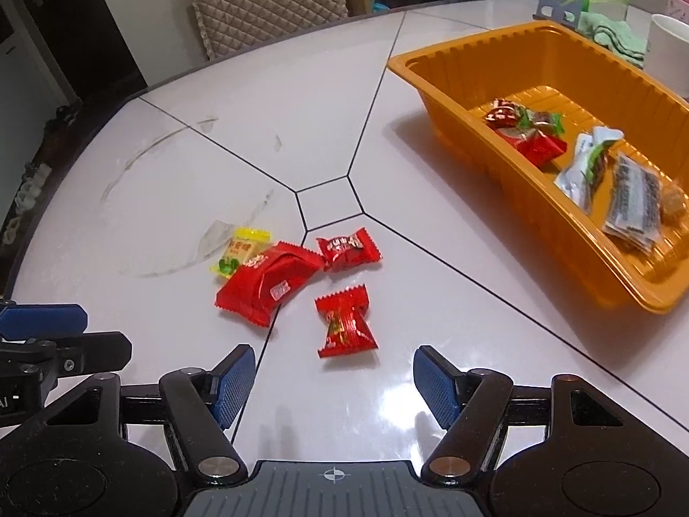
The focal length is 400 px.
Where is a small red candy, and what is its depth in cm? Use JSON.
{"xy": [341, 251], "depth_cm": 25.4}
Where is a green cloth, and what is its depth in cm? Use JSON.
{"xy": [614, 35], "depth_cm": 35.4}
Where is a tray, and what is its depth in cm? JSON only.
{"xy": [541, 66], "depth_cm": 33.9}
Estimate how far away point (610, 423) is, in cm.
6.3
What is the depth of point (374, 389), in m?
0.219
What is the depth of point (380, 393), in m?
0.217
